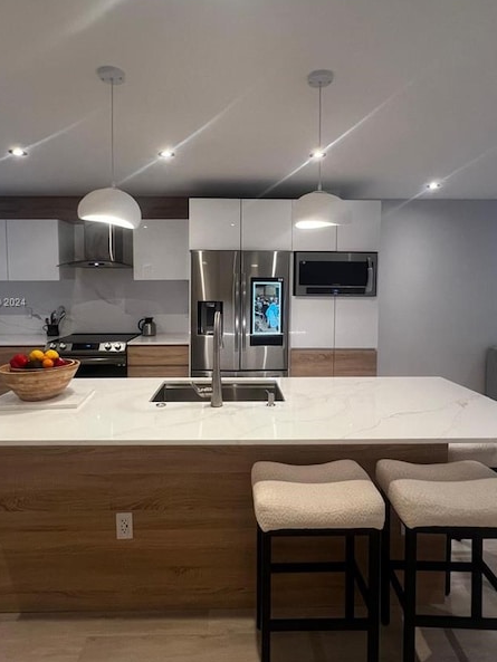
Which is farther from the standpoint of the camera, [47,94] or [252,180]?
[252,180]

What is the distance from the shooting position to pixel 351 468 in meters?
1.80

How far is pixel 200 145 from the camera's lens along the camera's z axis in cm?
293

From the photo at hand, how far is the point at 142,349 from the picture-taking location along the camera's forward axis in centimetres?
410

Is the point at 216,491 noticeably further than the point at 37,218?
No

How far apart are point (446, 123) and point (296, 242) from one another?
1.62m

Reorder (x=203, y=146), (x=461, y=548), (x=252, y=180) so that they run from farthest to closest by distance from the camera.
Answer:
(x=252, y=180), (x=203, y=146), (x=461, y=548)

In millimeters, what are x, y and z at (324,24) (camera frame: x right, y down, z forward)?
(290, -1175, 1598)

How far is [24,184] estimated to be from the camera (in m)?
3.96

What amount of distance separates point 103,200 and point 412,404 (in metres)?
1.76

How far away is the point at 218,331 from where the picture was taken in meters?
2.10

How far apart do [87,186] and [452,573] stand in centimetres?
407

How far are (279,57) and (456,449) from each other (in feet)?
6.50

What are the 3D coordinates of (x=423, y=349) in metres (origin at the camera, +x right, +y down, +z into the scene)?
(1.94, 0.20, 4.92)

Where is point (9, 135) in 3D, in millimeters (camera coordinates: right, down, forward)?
(-1534, -1258, 2684)

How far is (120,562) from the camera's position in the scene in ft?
6.33

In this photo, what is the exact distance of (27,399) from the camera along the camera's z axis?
2029 millimetres

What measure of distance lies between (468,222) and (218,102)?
11.8 feet

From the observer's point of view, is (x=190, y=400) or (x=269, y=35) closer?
(x=269, y=35)

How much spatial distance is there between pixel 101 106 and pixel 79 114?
182 mm

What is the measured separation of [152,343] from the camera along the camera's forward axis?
4.13 m

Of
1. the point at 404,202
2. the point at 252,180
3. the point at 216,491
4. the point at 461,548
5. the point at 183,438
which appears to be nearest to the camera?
the point at 183,438

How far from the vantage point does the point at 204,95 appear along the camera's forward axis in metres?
2.18
